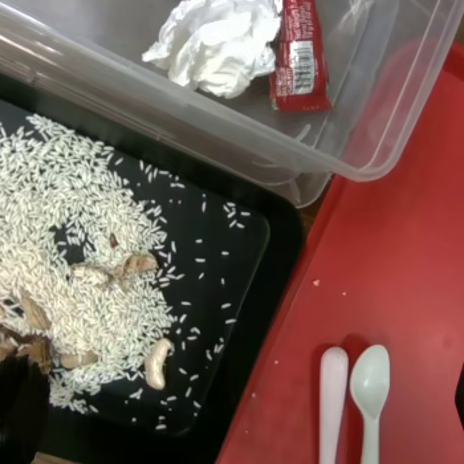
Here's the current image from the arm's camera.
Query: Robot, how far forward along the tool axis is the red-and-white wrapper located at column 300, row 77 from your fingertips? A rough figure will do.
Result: 22 centimeters from the fingertips.
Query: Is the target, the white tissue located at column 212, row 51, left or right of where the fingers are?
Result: Left, no doubt.
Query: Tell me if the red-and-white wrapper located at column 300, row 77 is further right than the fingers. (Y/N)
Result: Y
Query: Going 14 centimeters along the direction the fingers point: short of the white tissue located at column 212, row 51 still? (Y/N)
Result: Y
